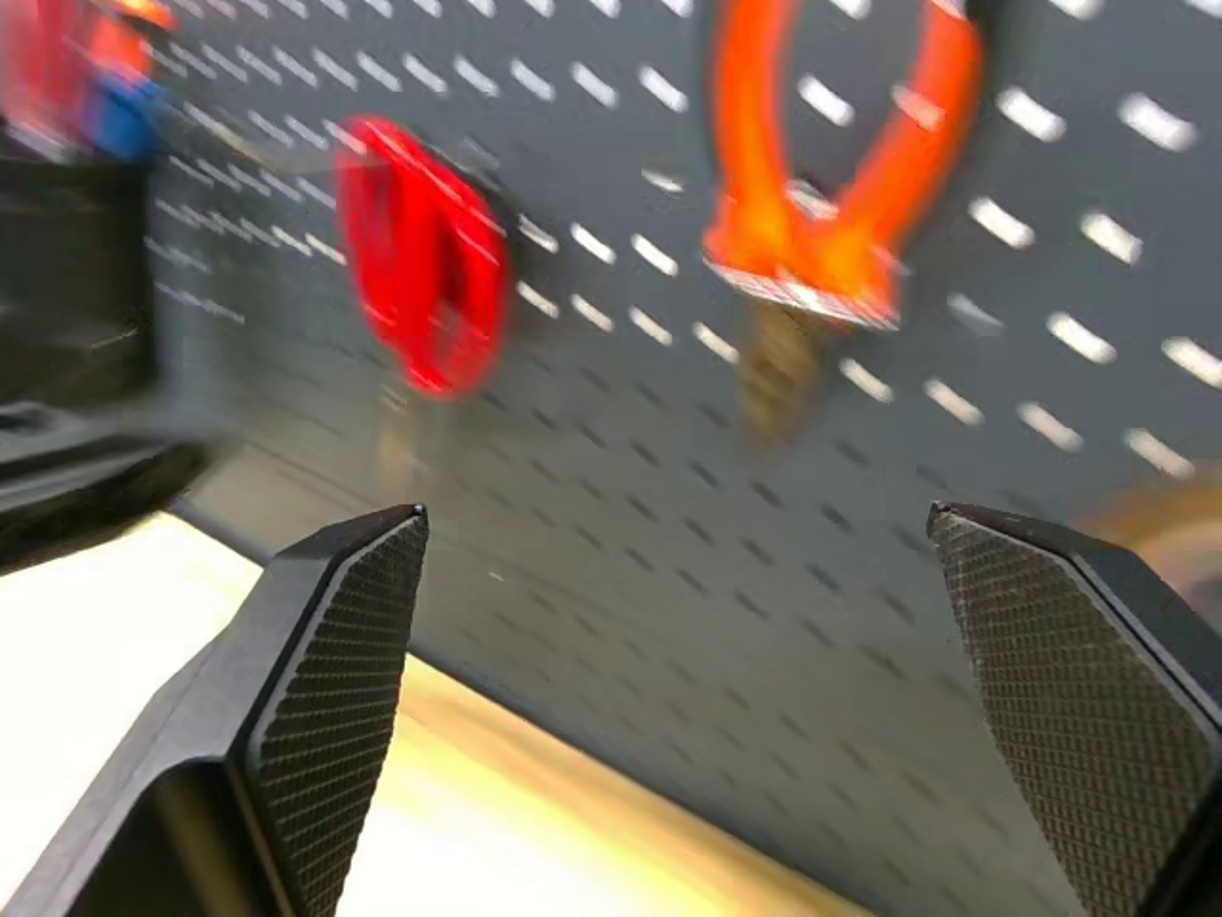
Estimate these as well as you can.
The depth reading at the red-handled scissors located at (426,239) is 10.2 inches.
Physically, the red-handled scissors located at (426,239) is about 4.0 inches in length.
